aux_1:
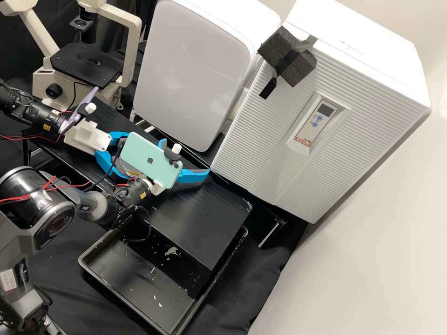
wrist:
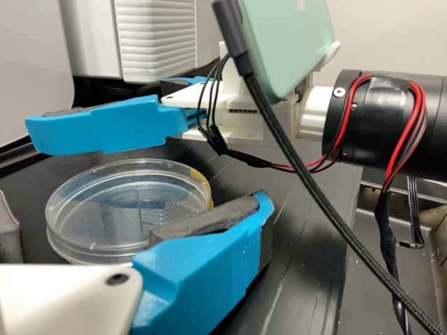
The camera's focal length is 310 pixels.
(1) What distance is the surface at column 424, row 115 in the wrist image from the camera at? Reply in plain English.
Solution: That's 5.7 inches.
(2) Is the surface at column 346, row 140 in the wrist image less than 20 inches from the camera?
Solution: Yes.
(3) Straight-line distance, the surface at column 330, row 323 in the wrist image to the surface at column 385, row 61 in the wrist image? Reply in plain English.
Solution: ~23.6 inches
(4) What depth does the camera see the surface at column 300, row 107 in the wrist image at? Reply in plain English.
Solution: 7.4 inches, roughly.
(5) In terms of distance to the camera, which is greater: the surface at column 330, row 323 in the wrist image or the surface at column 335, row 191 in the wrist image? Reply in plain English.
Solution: That would be the surface at column 335, row 191 in the wrist image.
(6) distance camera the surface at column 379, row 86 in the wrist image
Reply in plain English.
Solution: Estimated at 6.3 inches.
